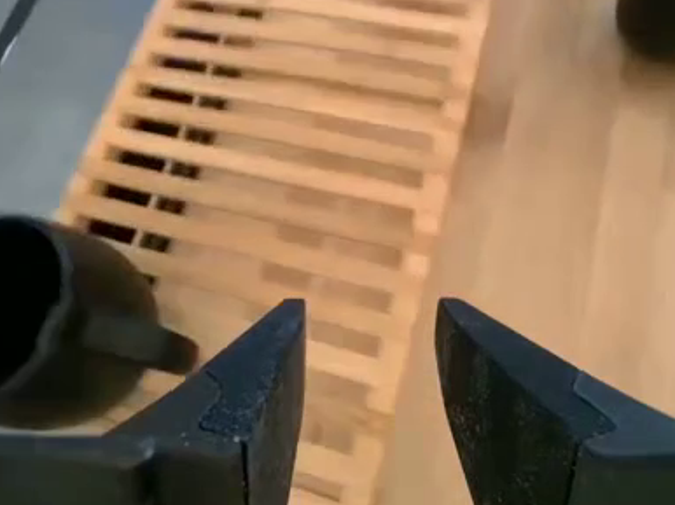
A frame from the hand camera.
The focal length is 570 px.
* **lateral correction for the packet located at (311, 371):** no packet in view
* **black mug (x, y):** (14, 320)
